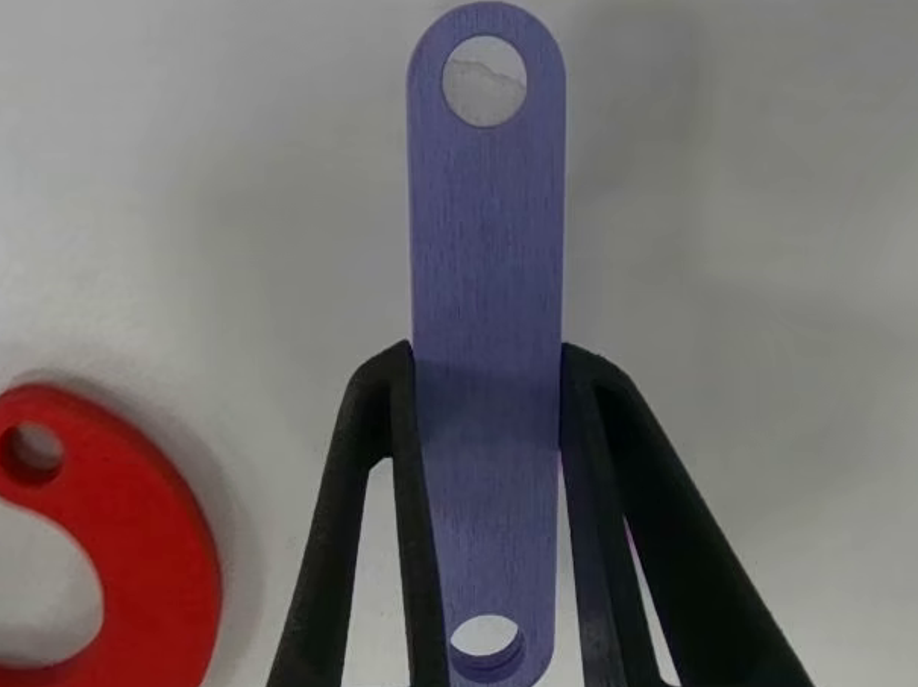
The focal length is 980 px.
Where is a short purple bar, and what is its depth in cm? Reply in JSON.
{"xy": [486, 338], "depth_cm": 12.3}
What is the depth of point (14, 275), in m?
0.147
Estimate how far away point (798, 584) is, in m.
0.161
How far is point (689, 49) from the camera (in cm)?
13.9
